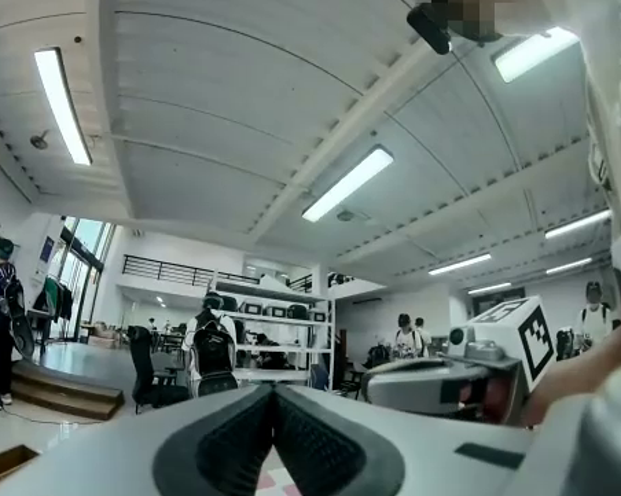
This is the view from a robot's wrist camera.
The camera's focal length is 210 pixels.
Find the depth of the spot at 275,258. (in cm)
I'd say 363.7cm.
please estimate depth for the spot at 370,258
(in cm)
The spot at 370,258 sits about 440.8cm away.
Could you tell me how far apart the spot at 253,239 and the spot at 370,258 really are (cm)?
They're about 244.7cm apart.
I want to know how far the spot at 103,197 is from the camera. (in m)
Roughly 2.209m.
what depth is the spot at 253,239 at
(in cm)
342.0cm from the camera.
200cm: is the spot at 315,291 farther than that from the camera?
yep
